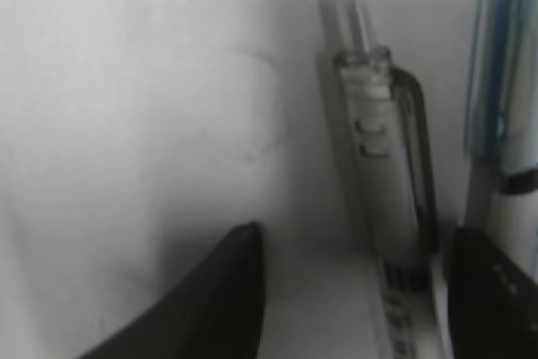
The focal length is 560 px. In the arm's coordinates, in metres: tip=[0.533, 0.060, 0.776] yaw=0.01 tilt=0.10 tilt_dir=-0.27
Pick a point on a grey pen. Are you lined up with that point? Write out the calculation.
Grey pen: pixel (393, 175)
Spot straight below the gripper: (350, 264)
Error right in the picture: about 0.007 m
Error up in the picture: about 0.027 m
Picture right, in the arm's axes = (cos(yaw), sin(yaw)) = (cos(0.01), sin(0.01)) = (1.000, 0.010)
Picture up, in the arm's axes = (-sin(yaw), cos(yaw)) = (-0.010, 1.000)
Move = error right * picture right + error up * picture up = 0.007 * (1.000, 0.010) + 0.027 * (-0.010, 1.000) = (0.007, 0.027) m
New position = tip + move = (0.533, 0.060) + (0.007, 0.027) = (0.540, 0.087) m
Distance to move = sqrt(0.007^2 + 0.027^2) = 0.028 m
Lined up (within 0.02 m)? 0.028 >= 0.02, so no
